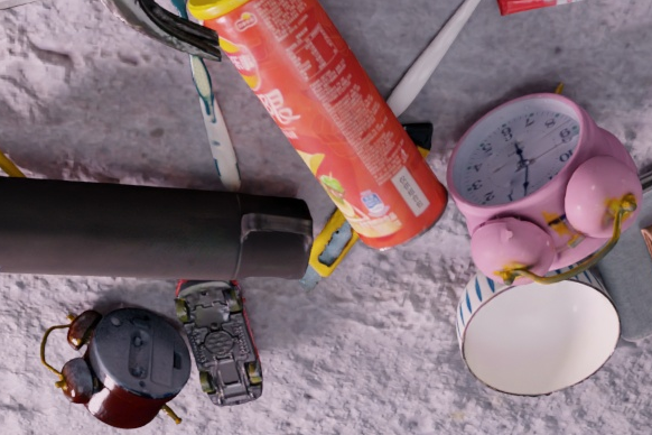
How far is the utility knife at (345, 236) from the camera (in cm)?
76.4
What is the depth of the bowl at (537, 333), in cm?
77.7
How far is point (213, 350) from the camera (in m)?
0.785
